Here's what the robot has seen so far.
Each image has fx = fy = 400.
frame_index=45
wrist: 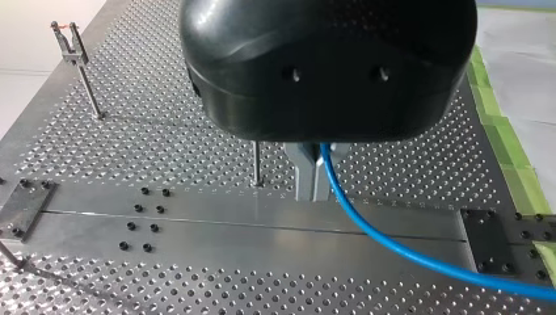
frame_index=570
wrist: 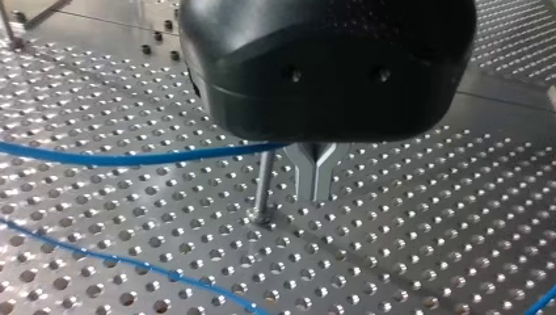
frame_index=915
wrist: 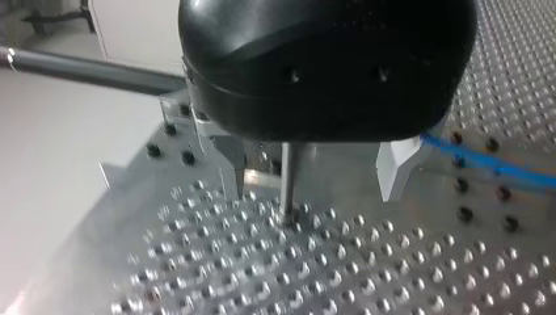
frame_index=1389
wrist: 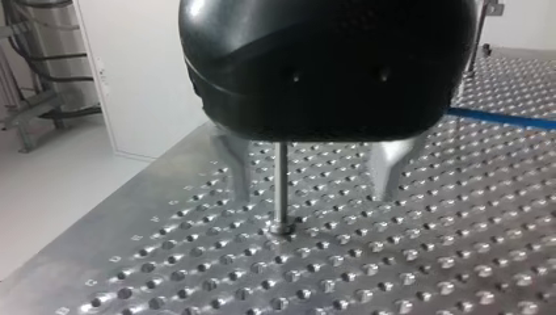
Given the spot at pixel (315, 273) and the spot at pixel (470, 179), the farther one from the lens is the spot at pixel (470, 179).
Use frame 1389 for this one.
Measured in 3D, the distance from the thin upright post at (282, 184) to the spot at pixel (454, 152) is 17.8cm.
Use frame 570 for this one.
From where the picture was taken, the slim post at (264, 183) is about 25.9cm away.
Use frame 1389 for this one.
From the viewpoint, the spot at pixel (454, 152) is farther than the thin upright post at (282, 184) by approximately 9.8cm.
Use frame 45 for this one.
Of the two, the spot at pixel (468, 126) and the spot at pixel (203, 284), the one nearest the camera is the spot at pixel (203, 284).
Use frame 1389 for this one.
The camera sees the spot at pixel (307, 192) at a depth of 29.7cm.
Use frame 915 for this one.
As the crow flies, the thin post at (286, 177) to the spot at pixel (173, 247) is 8.7cm.
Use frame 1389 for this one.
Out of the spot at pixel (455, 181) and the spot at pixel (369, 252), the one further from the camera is the spot at pixel (455, 181).
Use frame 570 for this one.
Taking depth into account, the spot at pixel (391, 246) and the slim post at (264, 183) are 10.3cm apart.
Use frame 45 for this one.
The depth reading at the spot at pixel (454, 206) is 57.3cm.
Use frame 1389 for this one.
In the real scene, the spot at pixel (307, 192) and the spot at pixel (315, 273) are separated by 8.1cm, point to point.
